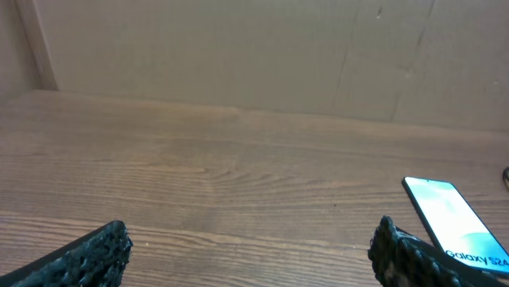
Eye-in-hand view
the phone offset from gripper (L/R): right by 25.5 cm
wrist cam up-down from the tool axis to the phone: down by 16.8 cm
